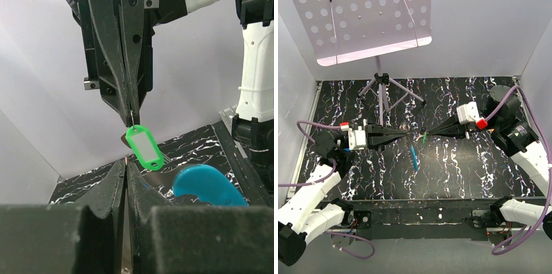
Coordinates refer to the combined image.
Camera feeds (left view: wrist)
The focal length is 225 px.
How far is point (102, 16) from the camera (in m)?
0.201
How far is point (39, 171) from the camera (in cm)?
95.2
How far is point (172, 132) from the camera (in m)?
0.853
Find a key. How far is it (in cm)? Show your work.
Location: (144, 147)
Endpoints: (132, 126), (158, 169)
Size in the image = √((158 - 132)² + (169 - 126)²) = 50 px
Real size ≈ 4.5 cm
Distance = focal length · real size / size in the image = 225 · 4.5 / 50 = 20.2 cm
